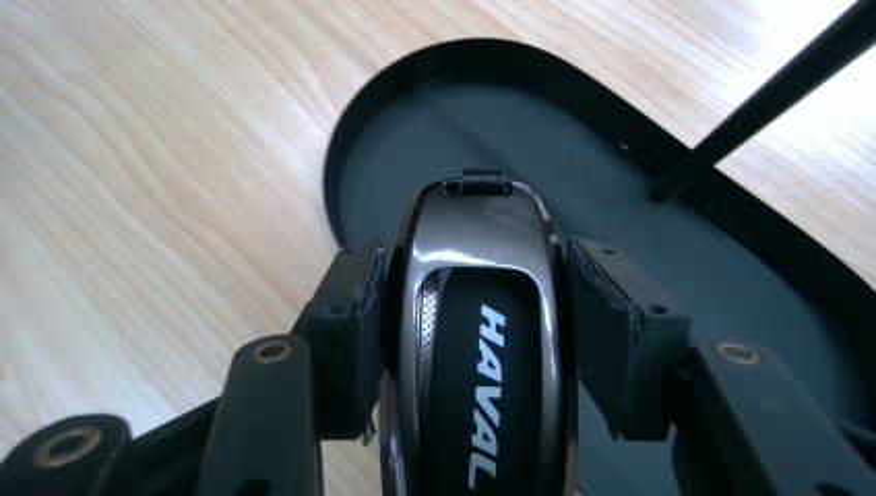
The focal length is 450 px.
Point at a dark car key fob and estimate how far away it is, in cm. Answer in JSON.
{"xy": [478, 395], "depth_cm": 8.0}
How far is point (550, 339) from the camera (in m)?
0.080
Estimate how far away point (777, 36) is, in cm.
26.8
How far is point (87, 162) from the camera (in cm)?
26.1
